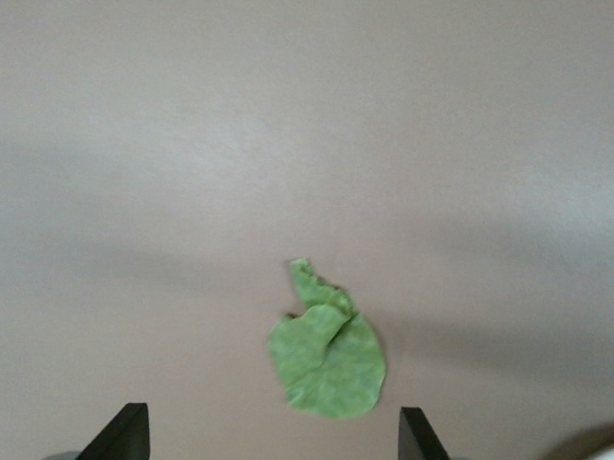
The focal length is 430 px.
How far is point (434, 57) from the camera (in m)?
0.334
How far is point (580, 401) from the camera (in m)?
0.363
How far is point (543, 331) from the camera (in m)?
0.358
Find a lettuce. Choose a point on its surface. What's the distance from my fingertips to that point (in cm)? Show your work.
Where the fingertips would meet: pixel (275, 428), depth ≈ 16.4 cm
Lettuce: pixel (326, 353), depth ≈ 38.7 cm
Ahead = object depth − fingertip depth = 38.7 − 16.4 = 22.3 cm
Right of the fingertips ≈ 3.3 cm
Down from the fingertips ≈ 1.6 cm
Distance = √(ahead² + right² + down²) = √(22.3² + 3.3² + 1.6²) = 22.6 cm
